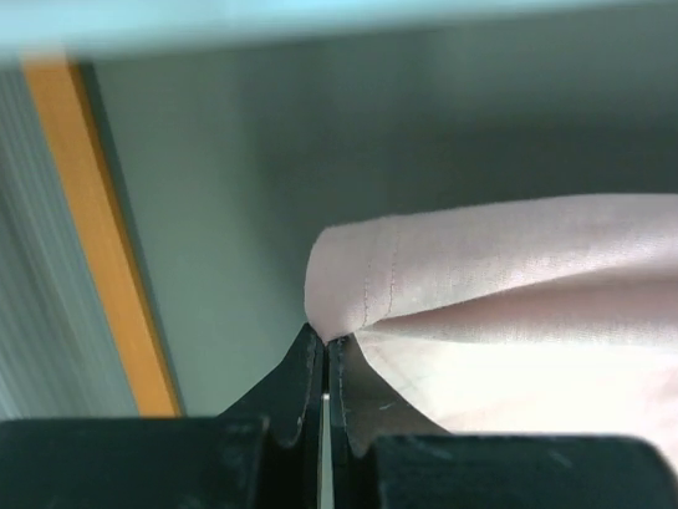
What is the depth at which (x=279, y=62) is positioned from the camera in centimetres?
21.1

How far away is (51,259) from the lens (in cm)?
25.5

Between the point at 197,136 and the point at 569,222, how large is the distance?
0.16 metres

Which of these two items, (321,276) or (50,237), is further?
(50,237)

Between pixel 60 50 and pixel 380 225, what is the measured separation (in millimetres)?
164

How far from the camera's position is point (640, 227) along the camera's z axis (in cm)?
16.0

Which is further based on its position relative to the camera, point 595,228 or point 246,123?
point 246,123

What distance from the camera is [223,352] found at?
270 millimetres

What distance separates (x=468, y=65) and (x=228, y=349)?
18.6 cm

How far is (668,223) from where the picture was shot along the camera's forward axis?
15.9 centimetres

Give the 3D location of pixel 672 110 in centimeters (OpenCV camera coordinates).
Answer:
(13.6, -5.9, 20.3)

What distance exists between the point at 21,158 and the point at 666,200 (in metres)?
0.28

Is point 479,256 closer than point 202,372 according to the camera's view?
Yes

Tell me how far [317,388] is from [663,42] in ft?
0.65

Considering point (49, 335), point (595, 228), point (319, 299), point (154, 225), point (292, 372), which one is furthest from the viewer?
point (49, 335)

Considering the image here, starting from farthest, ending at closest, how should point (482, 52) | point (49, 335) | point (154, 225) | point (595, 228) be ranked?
point (49, 335) > point (154, 225) > point (482, 52) > point (595, 228)

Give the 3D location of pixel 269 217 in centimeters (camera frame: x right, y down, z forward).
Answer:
(-3.4, -1.8, 23.7)

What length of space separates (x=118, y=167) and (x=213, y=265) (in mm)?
66

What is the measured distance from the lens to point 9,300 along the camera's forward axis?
0.879 feet

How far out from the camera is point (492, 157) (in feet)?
0.71

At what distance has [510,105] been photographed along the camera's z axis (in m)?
0.21

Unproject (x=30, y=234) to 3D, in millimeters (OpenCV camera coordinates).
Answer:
(-164, -11, 251)

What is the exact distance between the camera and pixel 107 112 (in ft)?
0.73
